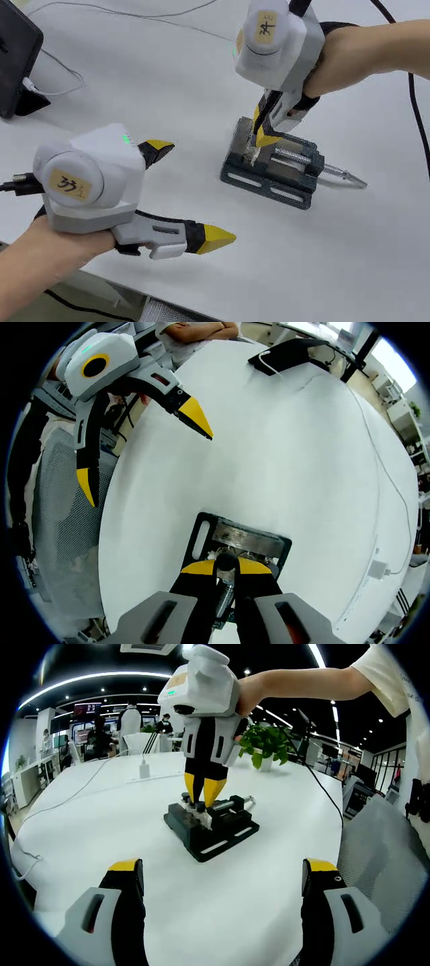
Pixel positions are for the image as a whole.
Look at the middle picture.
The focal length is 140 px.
Between the small dark round rubber stopper @ 225,560 and pixel 207,455, the one closer to the camera is the small dark round rubber stopper @ 225,560.
In this photo, of pixel 318,520 and pixel 198,389, the more distant one is pixel 198,389.
The camera is separated from pixel 217,506 by 190 millimeters.
The distance from the camera to pixel 147,478 comes out to 200 millimeters.
